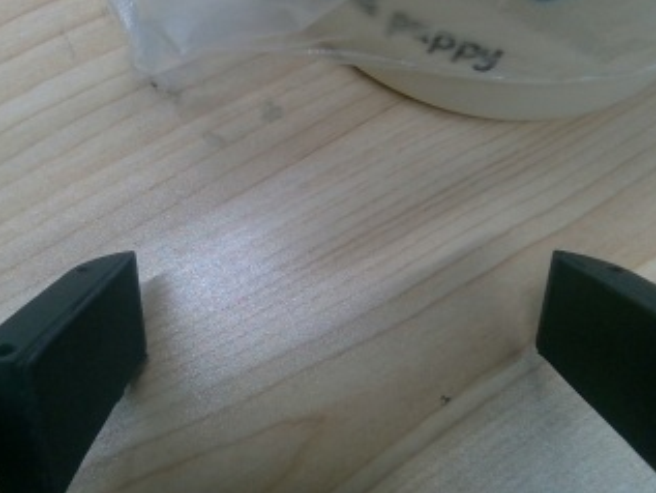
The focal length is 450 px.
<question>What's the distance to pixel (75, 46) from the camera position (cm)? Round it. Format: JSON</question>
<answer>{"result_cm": 11}</answer>
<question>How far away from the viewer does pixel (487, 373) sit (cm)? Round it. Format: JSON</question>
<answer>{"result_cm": 11}</answer>
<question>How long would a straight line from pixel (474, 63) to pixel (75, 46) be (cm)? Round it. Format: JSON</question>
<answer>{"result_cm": 10}</answer>
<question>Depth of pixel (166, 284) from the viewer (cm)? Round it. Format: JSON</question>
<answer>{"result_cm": 10}</answer>
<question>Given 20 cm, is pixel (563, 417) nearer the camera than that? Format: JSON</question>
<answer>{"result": true}</answer>
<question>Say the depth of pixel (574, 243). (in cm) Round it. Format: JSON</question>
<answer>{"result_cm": 12}</answer>
